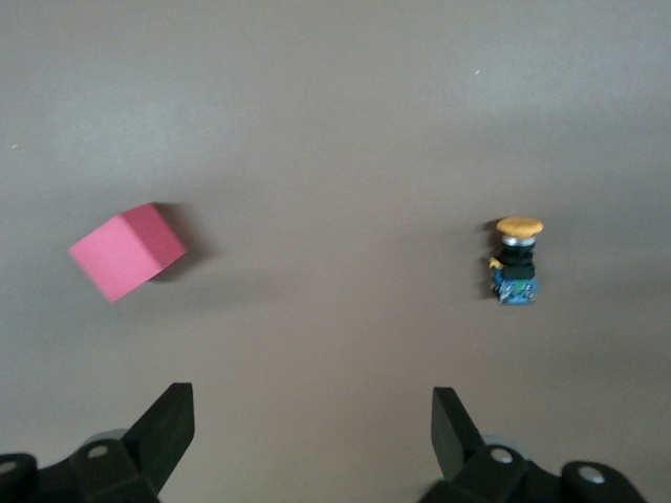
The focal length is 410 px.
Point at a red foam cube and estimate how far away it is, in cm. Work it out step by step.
Pixel: (136, 245)
Edges: (89, 277), (167, 223)
Size in pixels = sqrt((167 - 89)^2 + (277 - 223)^2) = 95 px
Real size ≈ 8.3 cm
Distance from the camera = focal length * real size / size in pixels = 410 * 8.3 / 95 = 35.8 cm
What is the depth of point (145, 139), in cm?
37.5
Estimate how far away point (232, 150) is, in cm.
37.6
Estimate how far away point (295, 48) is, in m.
0.349
